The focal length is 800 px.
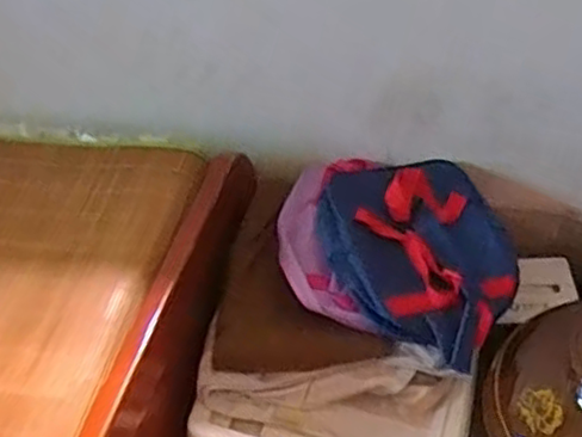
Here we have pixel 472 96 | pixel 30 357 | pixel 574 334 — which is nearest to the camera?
pixel 30 357

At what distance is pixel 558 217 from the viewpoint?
1256mm

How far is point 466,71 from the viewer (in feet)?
3.697

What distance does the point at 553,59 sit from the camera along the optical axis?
3.621ft

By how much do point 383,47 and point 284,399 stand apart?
520mm

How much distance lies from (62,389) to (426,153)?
63.7 centimetres

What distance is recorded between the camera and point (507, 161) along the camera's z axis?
1200 millimetres

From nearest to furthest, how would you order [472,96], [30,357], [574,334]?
[30,357] < [574,334] < [472,96]

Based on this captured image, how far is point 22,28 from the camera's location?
120.9 cm

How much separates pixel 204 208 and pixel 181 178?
0.233 ft

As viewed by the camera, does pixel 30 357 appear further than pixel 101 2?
No

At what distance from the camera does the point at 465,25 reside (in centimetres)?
108.3

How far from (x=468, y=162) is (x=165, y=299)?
1.677 feet

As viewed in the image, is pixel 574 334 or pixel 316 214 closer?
pixel 574 334

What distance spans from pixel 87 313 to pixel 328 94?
0.495 meters

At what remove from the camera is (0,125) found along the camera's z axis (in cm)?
130.1

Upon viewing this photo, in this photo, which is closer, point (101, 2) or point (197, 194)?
point (197, 194)

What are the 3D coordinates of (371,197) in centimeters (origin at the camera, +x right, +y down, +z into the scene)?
(11.9, -3.1, 117.6)

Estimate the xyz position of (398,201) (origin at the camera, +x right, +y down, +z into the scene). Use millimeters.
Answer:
(158, -25, 1165)

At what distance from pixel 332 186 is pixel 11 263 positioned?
466mm

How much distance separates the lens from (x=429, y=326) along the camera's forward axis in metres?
1.071

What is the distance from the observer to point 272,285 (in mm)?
1232

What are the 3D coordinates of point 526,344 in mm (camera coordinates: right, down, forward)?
(321, 171, 1080)
